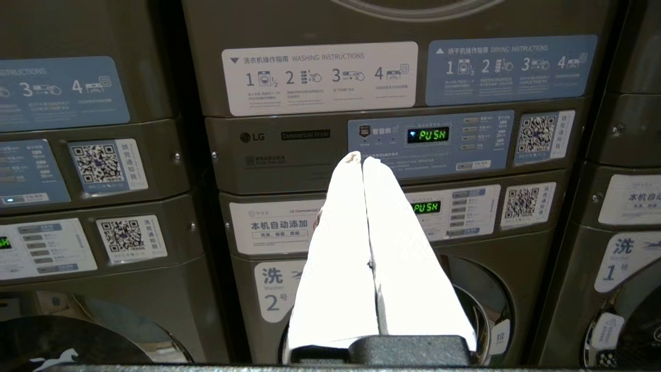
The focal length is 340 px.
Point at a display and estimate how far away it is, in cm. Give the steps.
Location: (423, 135)
Endpoints: (407, 136), (449, 133)
Apparent size = √((449 − 407)² + (136 − 133)²) = 42 px
Physical size ≈ 6.9 cm
Distance = focal length × physical size ÷ apparent size = 340 × 6.9 ÷ 42 = 55.9 cm
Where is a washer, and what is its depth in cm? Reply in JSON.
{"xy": [93, 261], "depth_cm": 58.1}
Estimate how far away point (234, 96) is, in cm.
49.5
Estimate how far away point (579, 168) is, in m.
0.661
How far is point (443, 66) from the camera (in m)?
0.504
